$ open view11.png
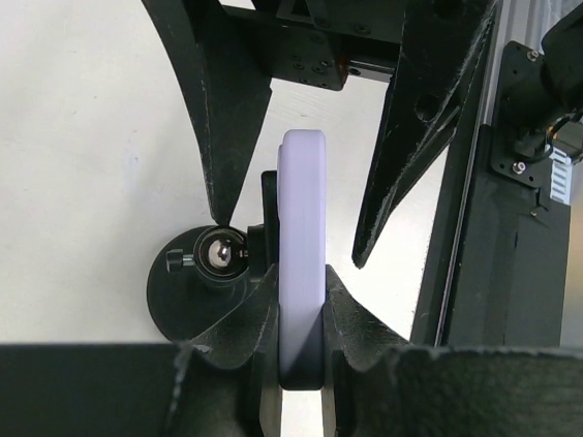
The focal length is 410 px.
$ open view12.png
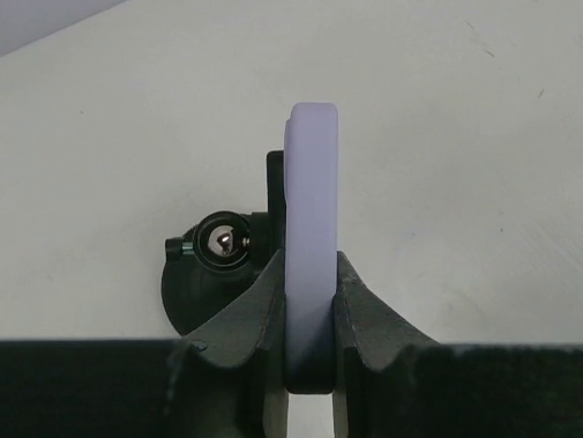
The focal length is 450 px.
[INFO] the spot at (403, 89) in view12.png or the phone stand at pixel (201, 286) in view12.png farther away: the spot at (403, 89) in view12.png
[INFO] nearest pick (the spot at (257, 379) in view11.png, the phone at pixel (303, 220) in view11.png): the spot at (257, 379) in view11.png
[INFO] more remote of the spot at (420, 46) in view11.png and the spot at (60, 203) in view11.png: the spot at (60, 203) in view11.png
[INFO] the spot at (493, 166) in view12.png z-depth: 0.404 metres
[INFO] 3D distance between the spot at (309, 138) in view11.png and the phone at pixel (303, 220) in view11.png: 0.026 metres
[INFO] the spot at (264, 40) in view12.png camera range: 0.472 metres
